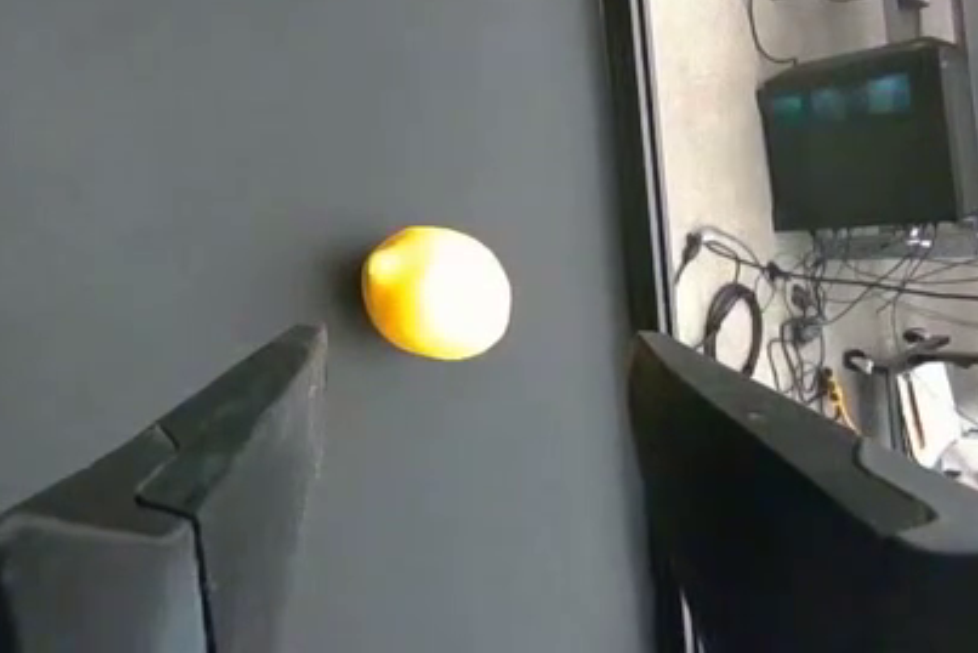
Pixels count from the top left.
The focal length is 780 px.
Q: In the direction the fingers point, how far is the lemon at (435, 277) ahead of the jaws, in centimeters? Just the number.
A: 18.2
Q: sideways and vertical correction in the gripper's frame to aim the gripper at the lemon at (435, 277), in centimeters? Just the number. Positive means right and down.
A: -0.2, 7.2
